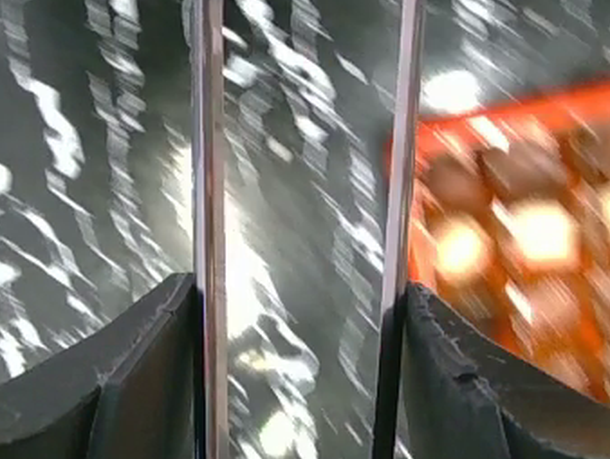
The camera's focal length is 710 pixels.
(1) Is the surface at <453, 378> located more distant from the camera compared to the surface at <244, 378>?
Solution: no
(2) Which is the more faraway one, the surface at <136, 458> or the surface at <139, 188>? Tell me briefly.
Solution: The surface at <139, 188> is further away.
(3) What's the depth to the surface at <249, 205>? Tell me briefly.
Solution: About 40.0 cm.
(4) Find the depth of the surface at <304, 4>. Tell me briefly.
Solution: 37.4 cm or so.
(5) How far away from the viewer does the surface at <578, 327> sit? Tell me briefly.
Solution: 38.2 cm or so.
